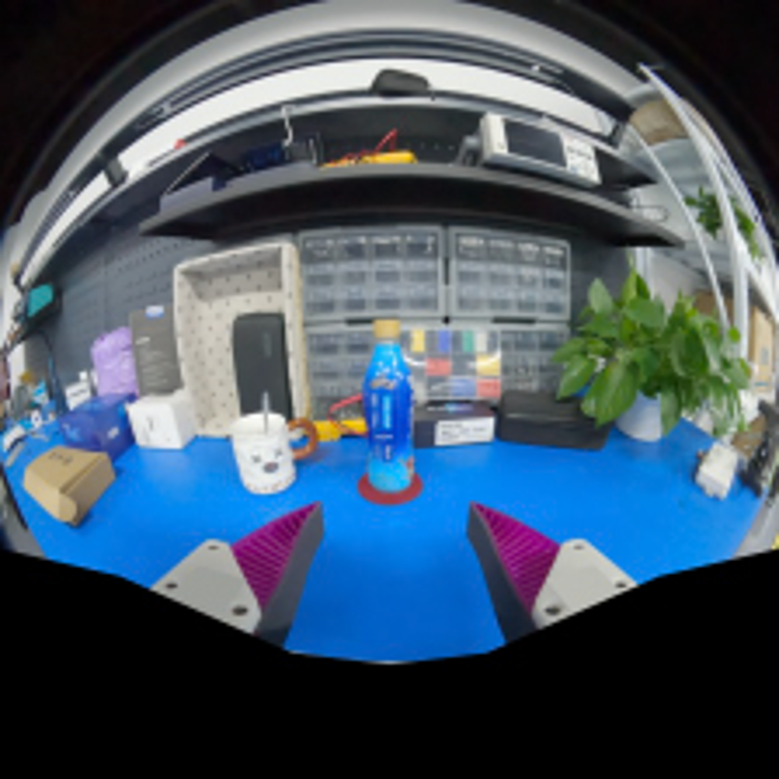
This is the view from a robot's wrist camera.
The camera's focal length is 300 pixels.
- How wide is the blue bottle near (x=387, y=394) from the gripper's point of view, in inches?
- approx. 2.3 in
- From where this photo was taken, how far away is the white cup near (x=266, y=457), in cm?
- approx. 35.8 cm
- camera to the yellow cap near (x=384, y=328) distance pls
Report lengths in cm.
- approx. 34.4 cm
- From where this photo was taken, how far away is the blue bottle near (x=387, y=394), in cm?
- approx. 34.5 cm
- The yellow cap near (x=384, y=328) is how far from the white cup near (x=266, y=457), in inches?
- approx. 8.6 in
